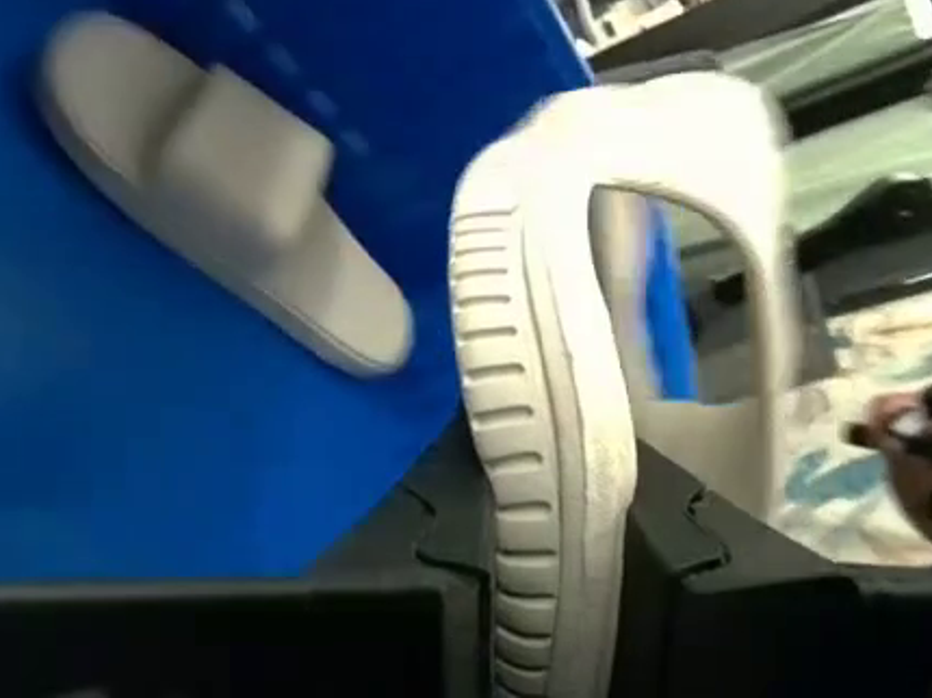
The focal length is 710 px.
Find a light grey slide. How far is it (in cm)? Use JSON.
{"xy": [209, 165], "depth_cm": 34.1}
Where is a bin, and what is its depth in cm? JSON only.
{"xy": [61, 423], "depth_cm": 27.7}
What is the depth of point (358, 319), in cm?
44.4
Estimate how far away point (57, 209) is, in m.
0.30
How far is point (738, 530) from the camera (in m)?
0.07
